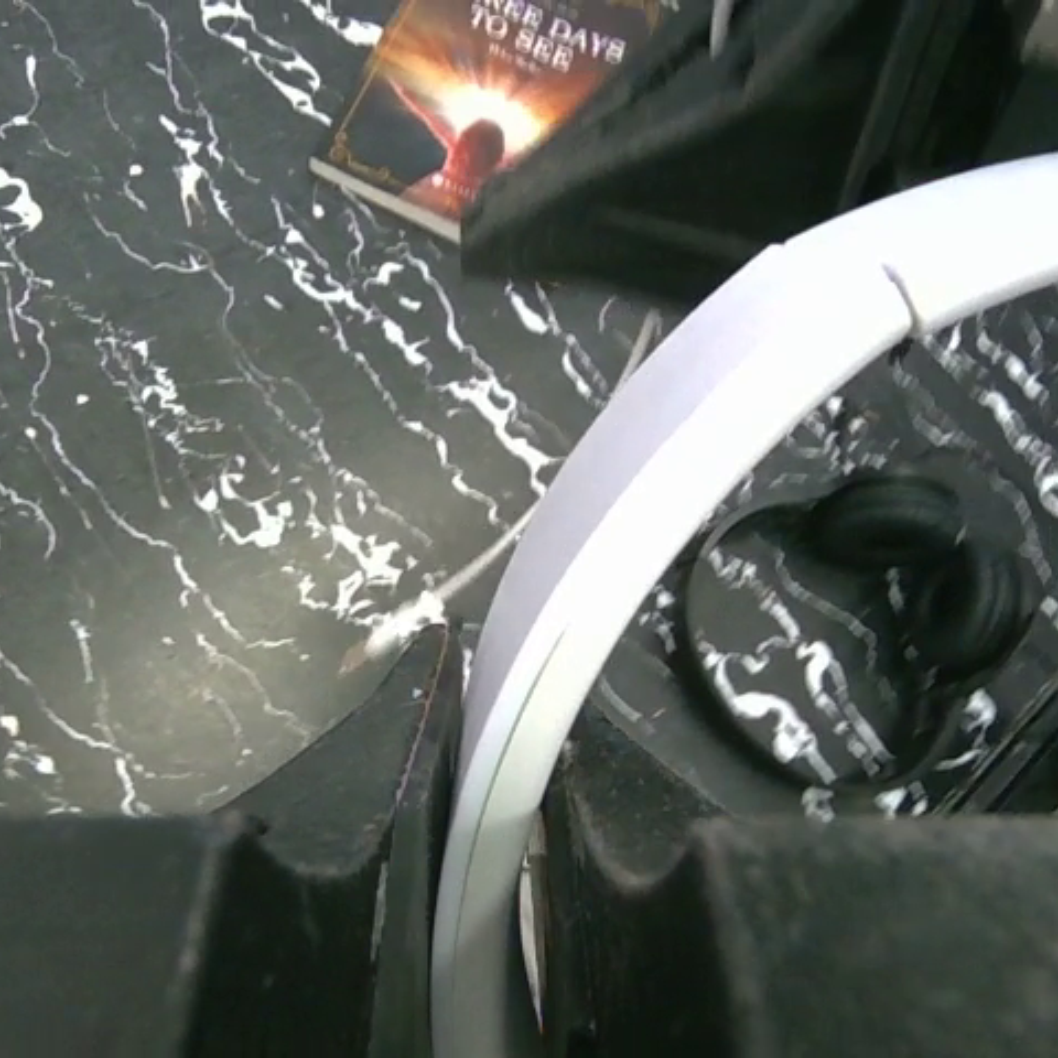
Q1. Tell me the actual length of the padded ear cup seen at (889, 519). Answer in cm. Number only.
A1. 7.5

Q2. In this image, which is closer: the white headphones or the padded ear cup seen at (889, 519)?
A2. white headphones

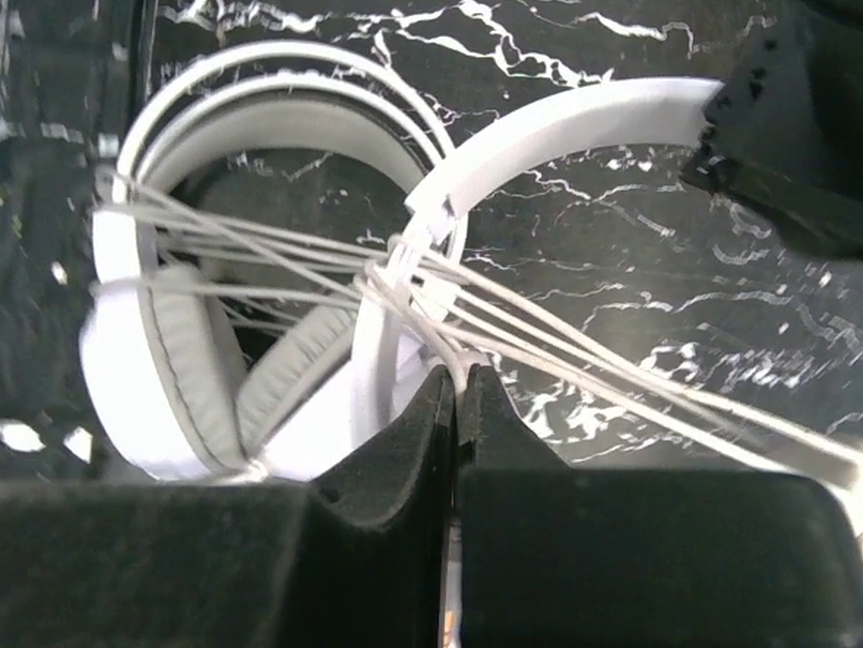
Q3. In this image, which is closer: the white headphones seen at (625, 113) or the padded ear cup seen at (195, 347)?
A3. white headphones

